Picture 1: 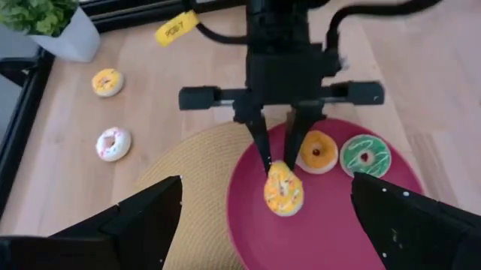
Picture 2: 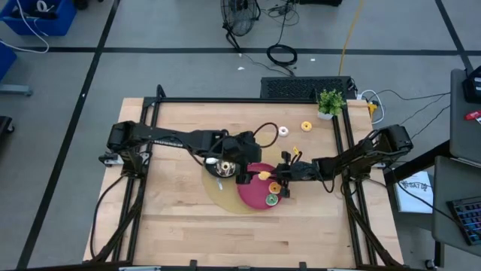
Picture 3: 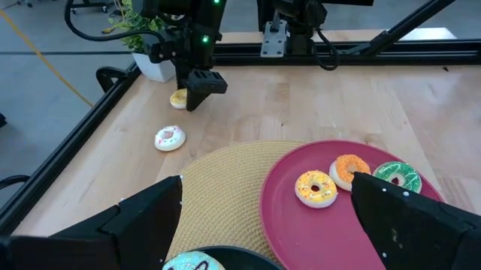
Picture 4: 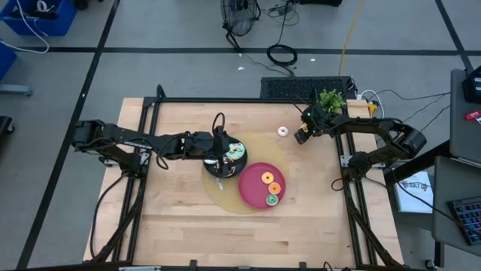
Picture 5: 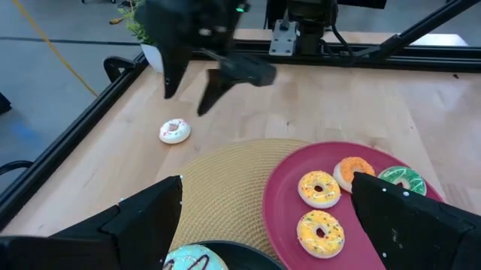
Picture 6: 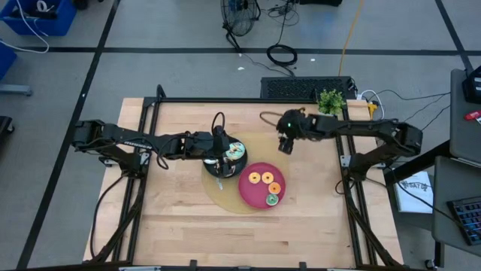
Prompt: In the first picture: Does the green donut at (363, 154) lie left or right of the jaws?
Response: right

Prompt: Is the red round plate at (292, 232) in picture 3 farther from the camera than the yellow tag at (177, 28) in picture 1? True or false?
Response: true

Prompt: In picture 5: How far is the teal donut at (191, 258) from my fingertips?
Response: 149 millimetres

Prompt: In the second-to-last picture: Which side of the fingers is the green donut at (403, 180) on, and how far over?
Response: 176 millimetres to the right

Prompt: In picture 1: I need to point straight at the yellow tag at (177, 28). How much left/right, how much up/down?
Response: 67 millimetres to the left, 73 millimetres up

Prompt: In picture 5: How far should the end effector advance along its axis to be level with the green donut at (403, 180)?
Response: 151 millimetres

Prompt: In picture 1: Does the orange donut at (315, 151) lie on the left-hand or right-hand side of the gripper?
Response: right

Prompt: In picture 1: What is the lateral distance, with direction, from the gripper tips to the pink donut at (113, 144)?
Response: 187 millimetres to the left

